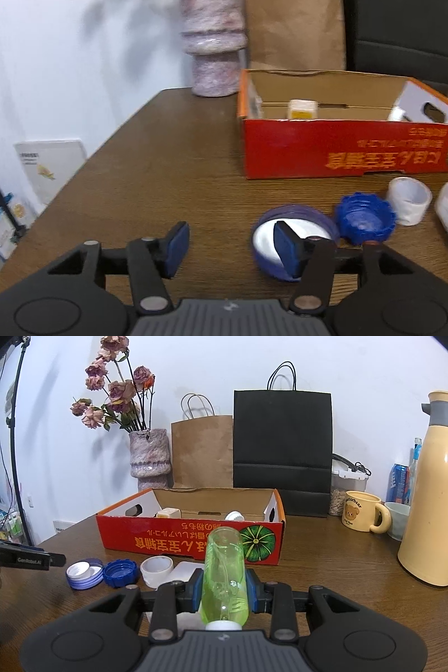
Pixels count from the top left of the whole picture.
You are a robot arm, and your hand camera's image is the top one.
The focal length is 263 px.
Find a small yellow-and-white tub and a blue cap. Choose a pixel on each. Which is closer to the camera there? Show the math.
Small yellow-and-white tub: at (302, 108), depth ≈ 37.2 cm
Blue cap: at (365, 221), depth ≈ 20.1 cm
Comparison: 20.1 < 37.2
Answer: blue cap
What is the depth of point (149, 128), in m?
0.43
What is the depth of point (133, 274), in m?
0.07
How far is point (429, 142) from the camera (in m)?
0.24
